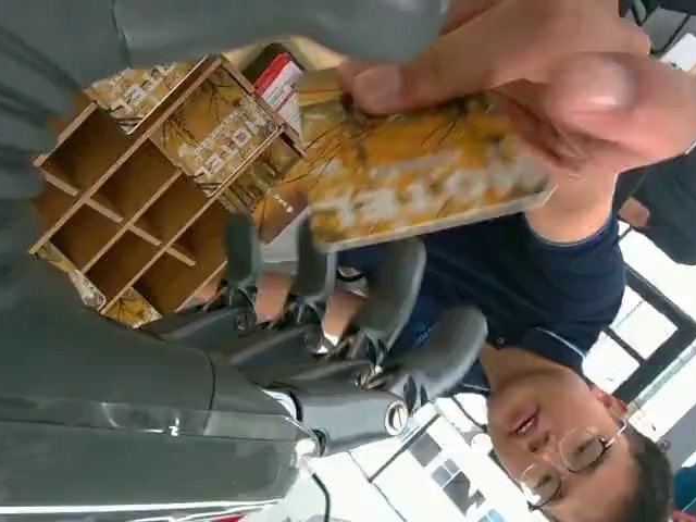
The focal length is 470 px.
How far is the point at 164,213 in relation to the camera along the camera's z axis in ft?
0.916

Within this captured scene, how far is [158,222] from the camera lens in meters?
0.279

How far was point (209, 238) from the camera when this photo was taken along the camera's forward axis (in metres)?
0.299

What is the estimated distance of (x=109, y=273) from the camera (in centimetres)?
28.1

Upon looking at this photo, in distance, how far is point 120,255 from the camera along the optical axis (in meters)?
0.282

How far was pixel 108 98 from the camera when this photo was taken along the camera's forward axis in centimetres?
21.6

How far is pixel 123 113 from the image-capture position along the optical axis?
216mm

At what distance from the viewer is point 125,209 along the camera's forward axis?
259 millimetres
